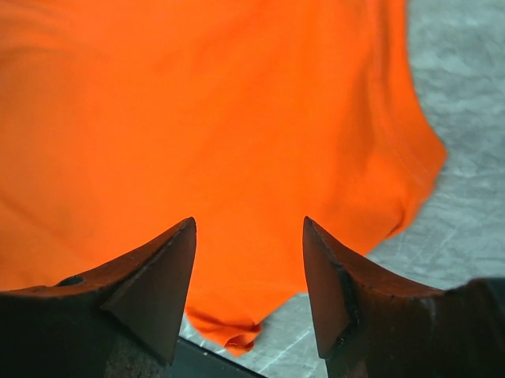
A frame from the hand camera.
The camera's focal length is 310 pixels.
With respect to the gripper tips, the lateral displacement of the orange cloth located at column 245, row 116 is 8 millimetres left.
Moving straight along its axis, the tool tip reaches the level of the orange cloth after 136 millimetres.
